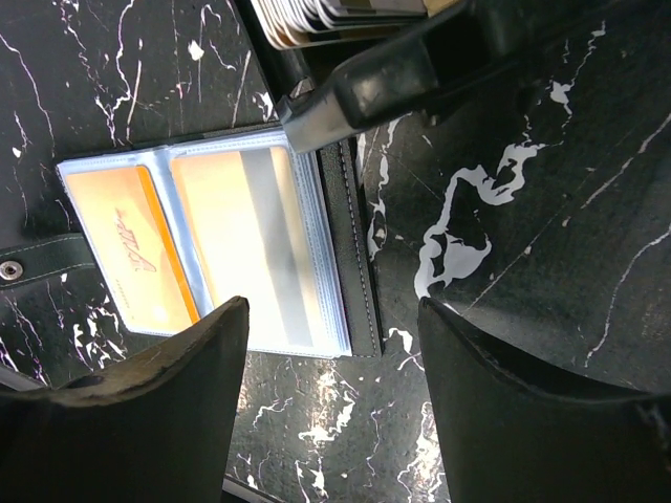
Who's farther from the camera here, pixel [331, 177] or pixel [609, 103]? Pixel [331, 177]
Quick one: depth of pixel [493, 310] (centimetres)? 15.0 centimetres
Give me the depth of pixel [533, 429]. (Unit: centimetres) 6.3 centimetres
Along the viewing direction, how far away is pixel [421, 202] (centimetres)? 14.4 centimetres
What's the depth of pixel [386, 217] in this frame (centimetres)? 15.1 centimetres
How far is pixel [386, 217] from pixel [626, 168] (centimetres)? 7.5 centimetres
